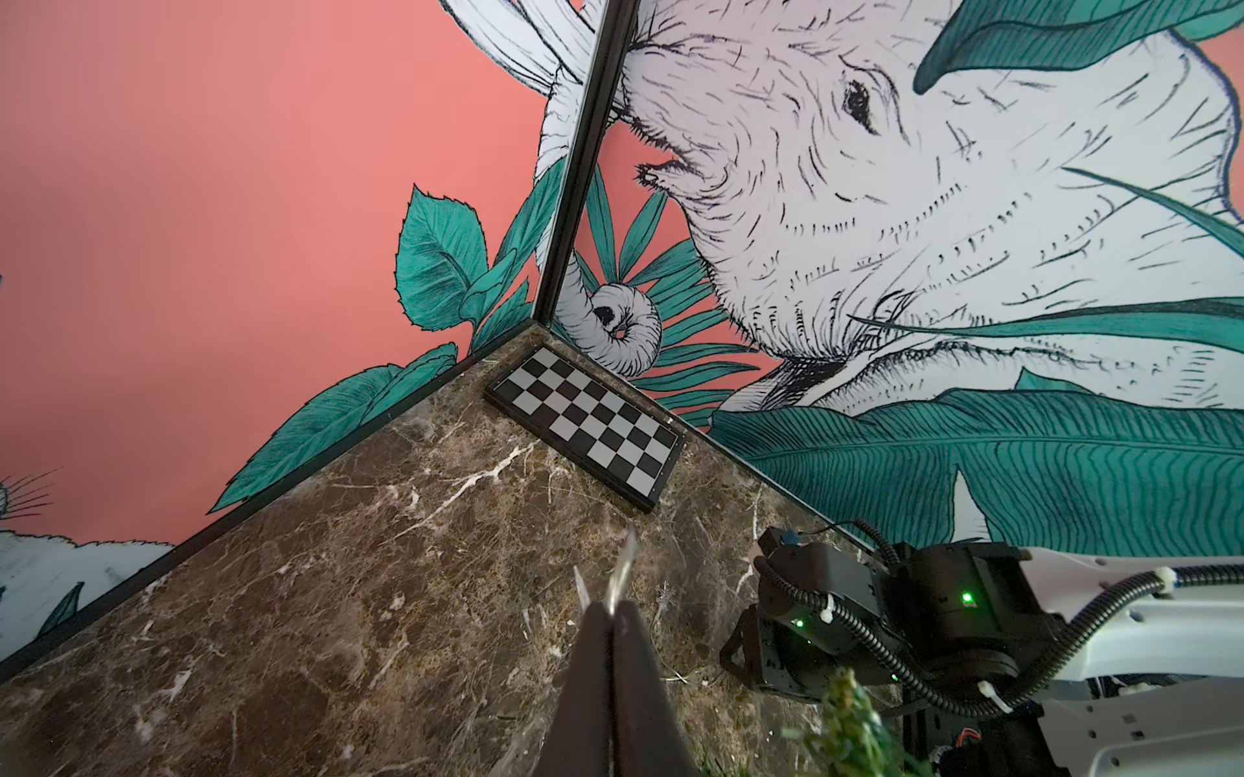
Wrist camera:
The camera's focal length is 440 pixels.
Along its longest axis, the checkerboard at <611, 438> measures 27.2 cm.
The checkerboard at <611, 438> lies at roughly 63.3 cm from the camera.
